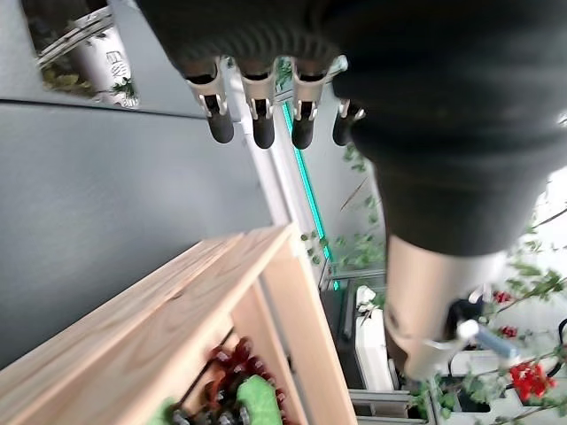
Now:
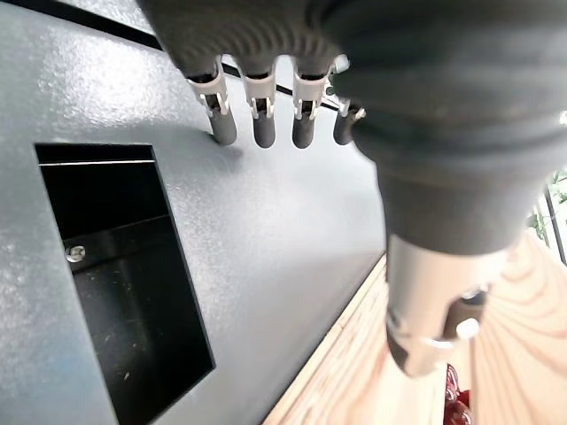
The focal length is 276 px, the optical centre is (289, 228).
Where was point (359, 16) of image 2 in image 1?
on the gripper
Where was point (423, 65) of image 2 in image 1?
on the gripper
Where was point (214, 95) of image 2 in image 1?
on the gripper
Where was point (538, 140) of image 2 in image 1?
on the gripper
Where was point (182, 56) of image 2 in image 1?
on the gripper
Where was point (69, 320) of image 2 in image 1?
out of view
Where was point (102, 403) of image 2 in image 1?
out of view
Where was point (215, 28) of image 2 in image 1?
on the gripper
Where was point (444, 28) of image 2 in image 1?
on the gripper
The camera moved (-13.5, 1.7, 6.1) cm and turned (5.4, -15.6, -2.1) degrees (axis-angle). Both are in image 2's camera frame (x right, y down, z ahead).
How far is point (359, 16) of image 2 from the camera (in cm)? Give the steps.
Same point in image 1: it moves with the camera, so can't triangulate
Depth by eye: about 4.9 cm
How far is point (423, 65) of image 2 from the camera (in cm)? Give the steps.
Same point in image 1: it moves with the camera, so can't triangulate
Depth by eye: about 4.4 cm
